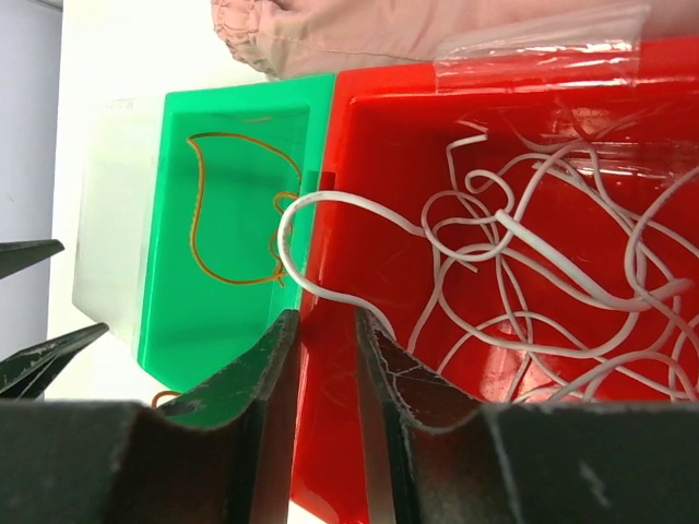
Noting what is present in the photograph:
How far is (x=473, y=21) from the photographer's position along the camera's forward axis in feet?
0.496

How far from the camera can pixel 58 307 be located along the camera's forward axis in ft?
2.003

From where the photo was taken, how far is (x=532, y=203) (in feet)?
0.616

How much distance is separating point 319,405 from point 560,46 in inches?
4.87

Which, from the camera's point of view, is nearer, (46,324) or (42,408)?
(42,408)

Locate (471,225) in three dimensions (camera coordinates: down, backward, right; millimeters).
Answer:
(-15, -198, 50)

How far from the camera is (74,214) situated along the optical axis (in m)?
0.577

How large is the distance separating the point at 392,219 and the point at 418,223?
0.093ft

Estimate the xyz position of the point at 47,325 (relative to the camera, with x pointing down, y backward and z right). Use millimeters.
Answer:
(94, -673, -445)

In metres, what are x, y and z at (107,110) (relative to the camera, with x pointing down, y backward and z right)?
(-0.101, -0.308, -0.162)

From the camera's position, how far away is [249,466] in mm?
63

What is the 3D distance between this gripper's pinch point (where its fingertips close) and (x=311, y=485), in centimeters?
6.1

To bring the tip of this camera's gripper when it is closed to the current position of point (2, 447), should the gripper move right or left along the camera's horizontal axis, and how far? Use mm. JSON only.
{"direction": "left", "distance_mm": 16}

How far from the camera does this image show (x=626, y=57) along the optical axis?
0.341 feet

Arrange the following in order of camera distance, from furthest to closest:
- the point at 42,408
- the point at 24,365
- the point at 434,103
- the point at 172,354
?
the point at 24,365, the point at 172,354, the point at 434,103, the point at 42,408

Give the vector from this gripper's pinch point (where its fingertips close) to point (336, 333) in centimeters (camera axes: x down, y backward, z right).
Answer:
(0.6, -0.6, 0.3)

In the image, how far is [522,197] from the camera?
172mm

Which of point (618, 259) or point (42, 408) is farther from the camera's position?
point (618, 259)

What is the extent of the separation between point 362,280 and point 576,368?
0.289ft

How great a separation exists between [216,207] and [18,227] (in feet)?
1.831

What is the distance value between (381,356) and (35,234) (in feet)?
2.385

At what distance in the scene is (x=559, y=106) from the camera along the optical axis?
12.4cm

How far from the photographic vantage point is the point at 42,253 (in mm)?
326

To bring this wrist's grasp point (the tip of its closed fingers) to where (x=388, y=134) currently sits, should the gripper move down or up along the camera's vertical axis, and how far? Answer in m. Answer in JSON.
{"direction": "up", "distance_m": 0.060}

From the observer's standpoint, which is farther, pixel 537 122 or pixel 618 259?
pixel 618 259

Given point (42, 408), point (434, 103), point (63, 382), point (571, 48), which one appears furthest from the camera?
point (63, 382)

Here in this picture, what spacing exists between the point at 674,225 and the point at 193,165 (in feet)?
0.671
